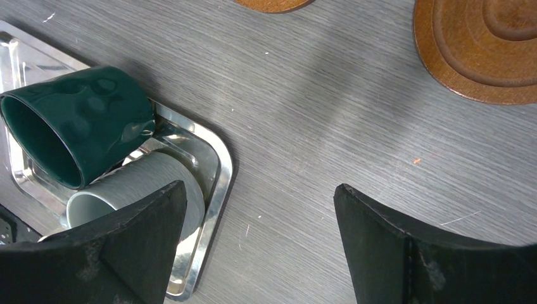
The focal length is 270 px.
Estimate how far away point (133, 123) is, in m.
0.25
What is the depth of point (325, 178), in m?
0.23
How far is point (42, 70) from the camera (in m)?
0.32
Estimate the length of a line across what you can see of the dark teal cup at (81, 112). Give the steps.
Actual span ≈ 11.4 cm
Endpoints: (26, 152), (131, 78)
Span in the image = √((131 − 26)² + (152 − 78)²) = 128 px
